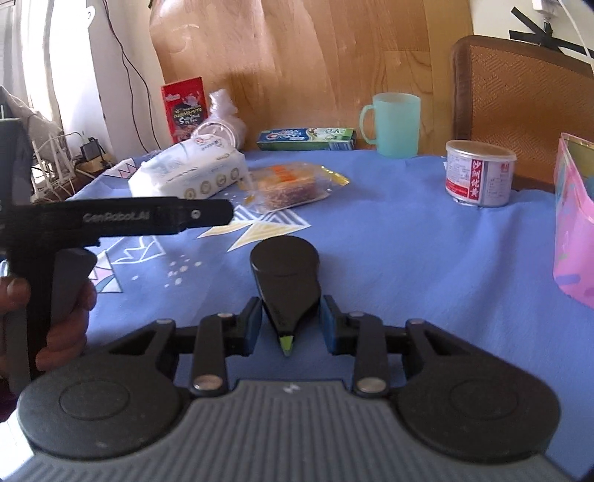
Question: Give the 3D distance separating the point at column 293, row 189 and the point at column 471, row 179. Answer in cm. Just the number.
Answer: 19.1

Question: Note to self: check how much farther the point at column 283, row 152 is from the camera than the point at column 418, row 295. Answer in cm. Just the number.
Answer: 36.2

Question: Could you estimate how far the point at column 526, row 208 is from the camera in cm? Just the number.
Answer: 21.3

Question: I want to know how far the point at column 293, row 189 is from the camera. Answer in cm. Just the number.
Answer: 28.2

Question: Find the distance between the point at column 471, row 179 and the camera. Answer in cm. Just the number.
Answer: 23.8

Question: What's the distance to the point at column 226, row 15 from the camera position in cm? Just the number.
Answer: 47.9

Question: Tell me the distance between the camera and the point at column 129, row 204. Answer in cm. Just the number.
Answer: 13.7

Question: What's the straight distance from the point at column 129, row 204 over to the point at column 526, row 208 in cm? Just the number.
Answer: 35.1

